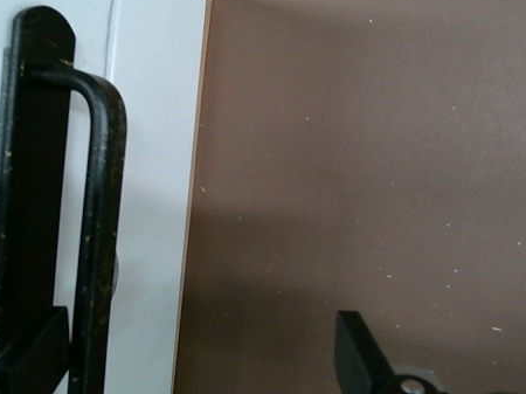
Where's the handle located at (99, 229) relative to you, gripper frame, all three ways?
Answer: left 3 cm; up 4 cm; back 2 cm
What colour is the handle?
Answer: Black, with some lighter worn marks
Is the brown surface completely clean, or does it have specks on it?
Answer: It has small pale specks scattered over it.
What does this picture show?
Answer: A close view of a worn black handle on a white panel beside a plain brown surface dotted with small pale specks, with dark gripper parts at the bottom edge.
